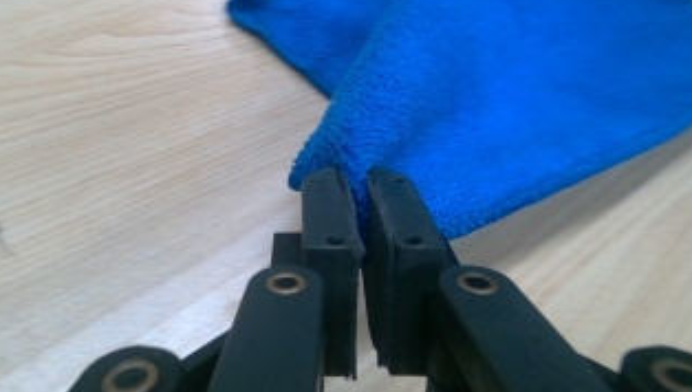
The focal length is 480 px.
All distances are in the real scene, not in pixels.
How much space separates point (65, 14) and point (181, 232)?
0.359 feet

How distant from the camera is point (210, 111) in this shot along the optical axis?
6.98 inches

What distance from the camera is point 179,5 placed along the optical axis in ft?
0.651

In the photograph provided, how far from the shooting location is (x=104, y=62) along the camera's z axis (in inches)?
6.94

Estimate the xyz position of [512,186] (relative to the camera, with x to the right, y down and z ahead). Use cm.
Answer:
(5.3, -0.3, 15.9)

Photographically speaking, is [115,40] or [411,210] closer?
[411,210]

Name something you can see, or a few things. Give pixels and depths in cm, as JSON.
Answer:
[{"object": "pale wood-grain table", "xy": [34, 82], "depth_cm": 16.6}, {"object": "blue terry microfibre cloth", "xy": [519, 60], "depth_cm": 21.4}]

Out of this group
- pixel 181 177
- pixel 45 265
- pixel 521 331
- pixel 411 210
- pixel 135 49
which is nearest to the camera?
pixel 521 331

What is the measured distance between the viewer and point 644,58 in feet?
0.730

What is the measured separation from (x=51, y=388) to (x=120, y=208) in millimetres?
56

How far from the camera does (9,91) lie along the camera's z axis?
0.162 metres

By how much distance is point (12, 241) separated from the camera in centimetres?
13.9

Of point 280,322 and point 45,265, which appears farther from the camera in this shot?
point 45,265

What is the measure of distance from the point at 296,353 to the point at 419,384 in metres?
0.103

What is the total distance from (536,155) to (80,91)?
0.168m

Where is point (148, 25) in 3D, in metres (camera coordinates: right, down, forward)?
(-0.082, -0.071, 0.190)

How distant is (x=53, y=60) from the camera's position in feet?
0.564

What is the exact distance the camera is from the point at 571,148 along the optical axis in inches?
7.12
